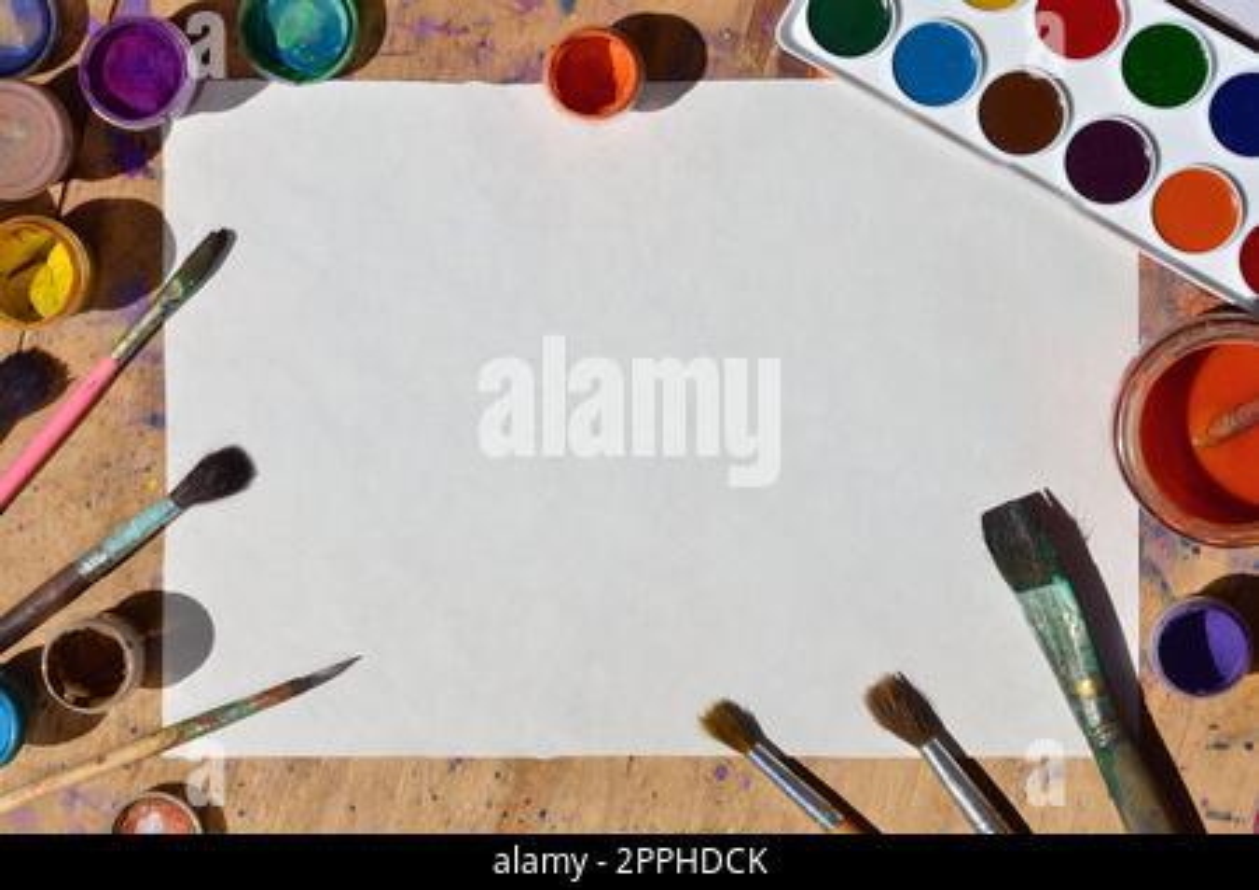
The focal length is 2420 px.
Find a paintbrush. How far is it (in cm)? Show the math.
Pixel: (1072, 656)
Edges: (1005, 505), (1154, 832)
Size in pixels = sqrt((1154 - 1005)**2 + (832 - 505)**2) = 359 px
Physical size ~ 11.2 cm
Depth = focal length * physical size / size in pixels = 2420 * 11.2 / 359 = 75.5 cm
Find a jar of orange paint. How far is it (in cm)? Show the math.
Pixel: (594, 74)
Edges: (546, 68), (642, 76)
Size in pixels = sqrt((642 - 546)**2 + (76 - 68)**2) = 96 px
Physical size ~ 3.0 cm
Depth = focal length * physical size / size in pixels = 2420 * 3.0 / 96 = 75.6 cm
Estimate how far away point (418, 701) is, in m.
0.765
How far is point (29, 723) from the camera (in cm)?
76.6
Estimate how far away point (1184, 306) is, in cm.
75.5
